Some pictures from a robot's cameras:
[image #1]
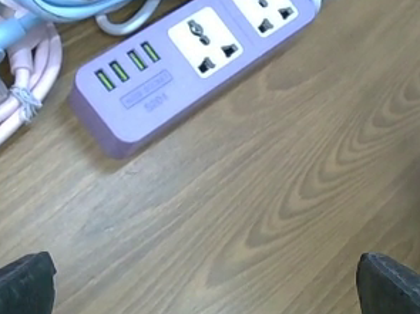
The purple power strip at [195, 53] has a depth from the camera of 12.6 inches.
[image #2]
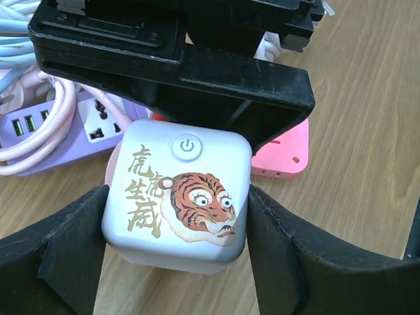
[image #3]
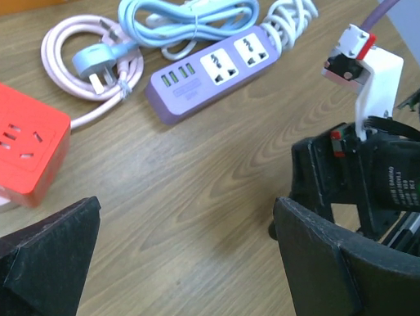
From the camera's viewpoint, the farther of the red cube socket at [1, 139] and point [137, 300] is point [137, 300].
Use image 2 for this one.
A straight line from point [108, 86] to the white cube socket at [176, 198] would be 1.9 inches long.
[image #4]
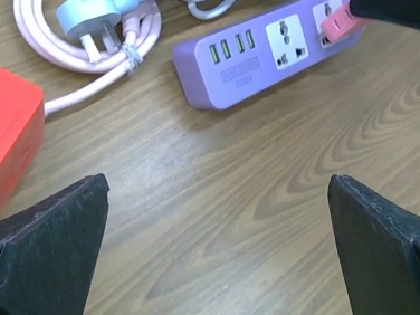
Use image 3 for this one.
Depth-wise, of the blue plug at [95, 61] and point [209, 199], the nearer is the blue plug at [95, 61].
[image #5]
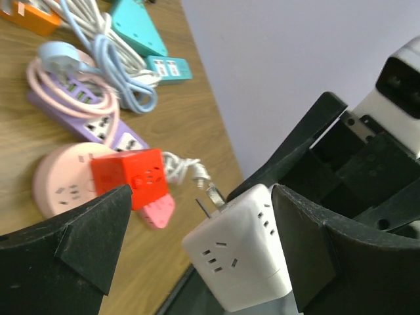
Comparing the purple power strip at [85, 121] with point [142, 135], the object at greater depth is point [142, 135].
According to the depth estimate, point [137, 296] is 14.0 inches from the camera.
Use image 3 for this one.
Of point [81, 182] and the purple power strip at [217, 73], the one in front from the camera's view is point [81, 182].
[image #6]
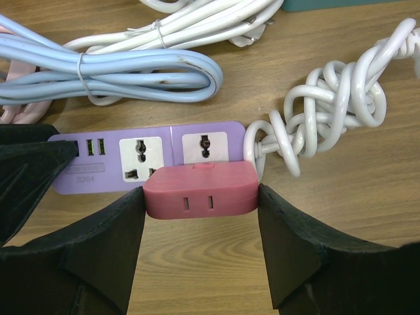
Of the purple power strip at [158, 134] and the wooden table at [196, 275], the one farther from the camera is the wooden table.
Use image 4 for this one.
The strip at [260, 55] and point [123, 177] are 4.9 inches apart.
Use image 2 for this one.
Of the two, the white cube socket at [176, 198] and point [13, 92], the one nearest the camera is the white cube socket at [176, 198].
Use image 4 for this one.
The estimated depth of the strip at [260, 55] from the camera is 12.0 inches.
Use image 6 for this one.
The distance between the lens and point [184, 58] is 6.2 inches.
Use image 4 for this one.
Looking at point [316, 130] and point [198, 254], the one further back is point [316, 130].
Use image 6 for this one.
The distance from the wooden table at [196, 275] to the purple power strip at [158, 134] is 5.4 inches.
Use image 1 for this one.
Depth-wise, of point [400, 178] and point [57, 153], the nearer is point [57, 153].
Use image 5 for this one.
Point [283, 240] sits 5.2 inches from the camera.
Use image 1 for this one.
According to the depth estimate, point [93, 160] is 12.3 inches from the camera.
